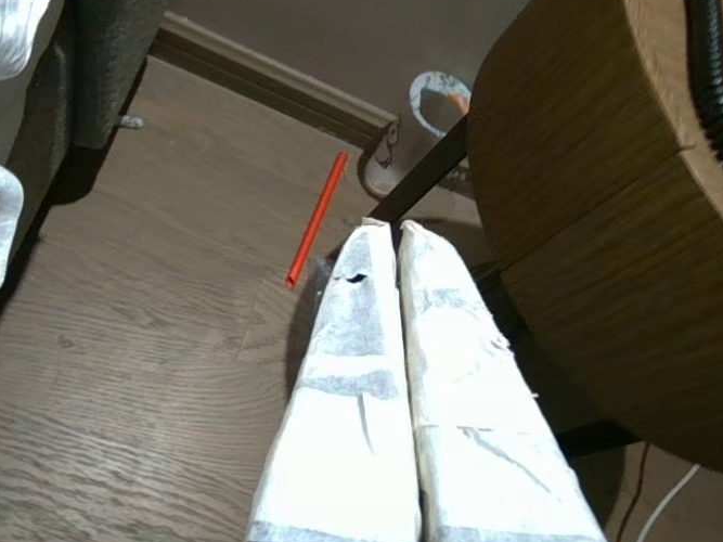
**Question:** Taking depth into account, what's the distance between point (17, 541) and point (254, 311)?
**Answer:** 38.2 cm.

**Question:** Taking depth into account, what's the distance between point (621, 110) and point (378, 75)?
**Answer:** 65.7 cm.

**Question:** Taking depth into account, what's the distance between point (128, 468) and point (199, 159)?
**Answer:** 43.0 cm.

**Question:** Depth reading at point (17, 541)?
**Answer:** 71.5 cm.

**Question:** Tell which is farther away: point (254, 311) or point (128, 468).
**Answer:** Point (254, 311).

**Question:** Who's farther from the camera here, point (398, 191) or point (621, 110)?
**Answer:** Point (398, 191).

